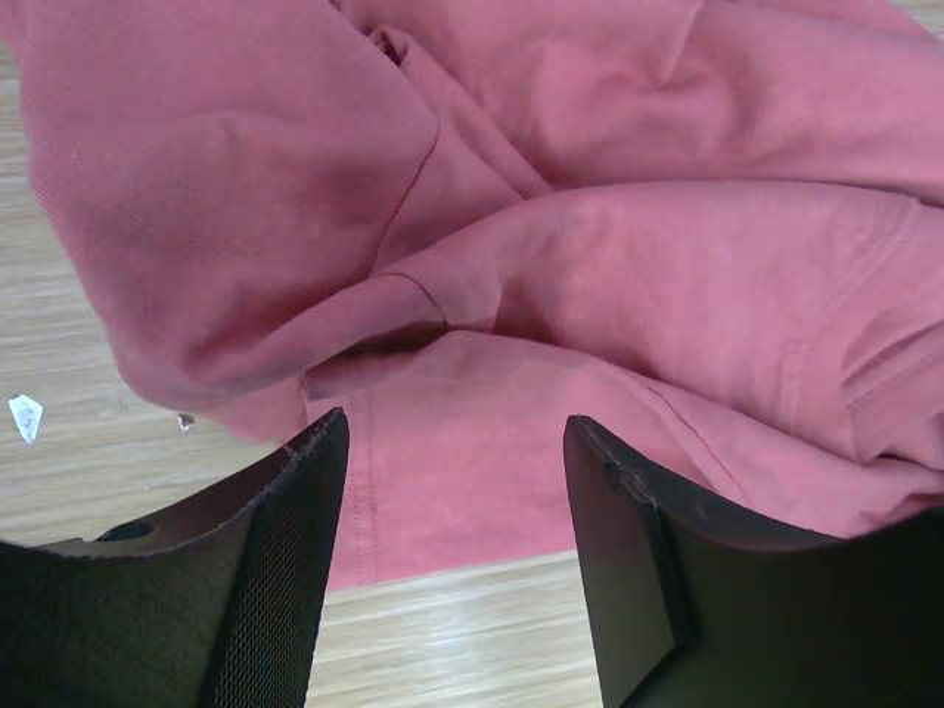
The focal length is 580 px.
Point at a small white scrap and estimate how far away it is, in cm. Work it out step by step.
Location: (27, 412)
Edges: (21, 395), (36, 433)
Apparent size = sqrt((36 - 21)^2 + (433 - 395)^2) = 41 px
Actual size ≈ 1.3 cm
Depth = focal length * actual size / apparent size = 580 * 1.3 / 41 = 18.4 cm
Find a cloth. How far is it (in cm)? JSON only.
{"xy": [463, 221], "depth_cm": 15.4}
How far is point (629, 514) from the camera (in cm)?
9.3
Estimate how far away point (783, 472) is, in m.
0.200
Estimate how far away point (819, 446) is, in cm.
20.9
